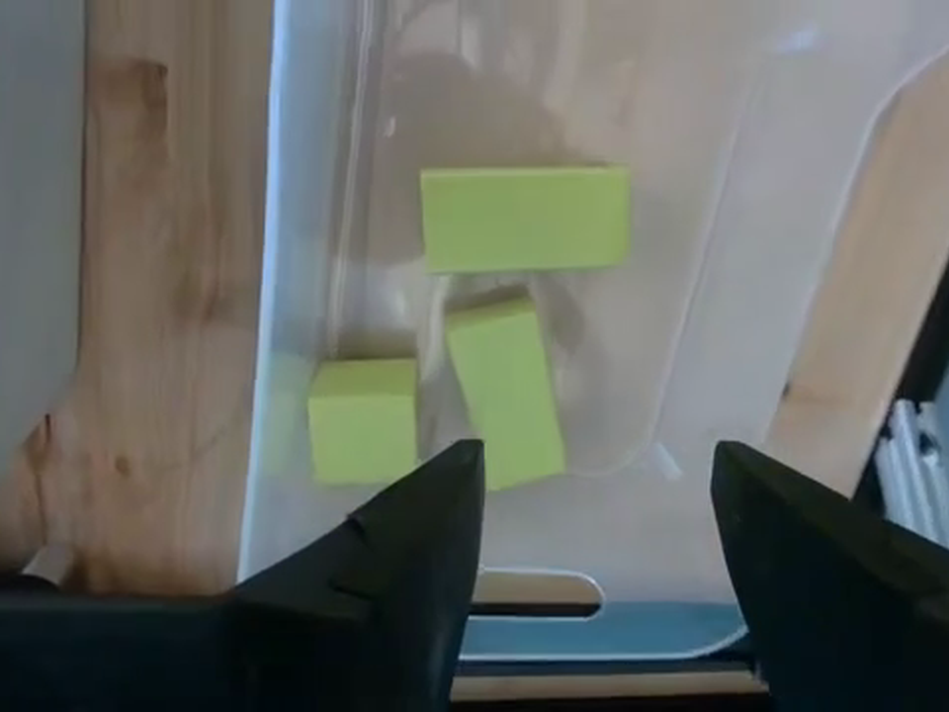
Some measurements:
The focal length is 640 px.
### Before the grasp: does the yellow-green block located at 515,218 fit within a 60 mm grip aperture?
(A) Yes
(B) No
A

### gripper aperture needed for the yellow-green cube located at 493,333?
(A) 55 mm
(B) 232 mm
(C) 27 mm
(D) 113 mm
C

### What's the depth to the yellow-green cube located at 493,333?
(A) 76 mm
(B) 123 mm
(C) 200 mm
C

### Figure out the length of the yellow-green cube located at 493,333.
(A) 87 mm
(B) 125 mm
(C) 60 mm
(D) 181 mm
C

### Before I go further, how long is the yellow-green block located at 515,218?
(A) 59 mm
(B) 37 mm
(C) 23 mm
(D) 15 mm
A

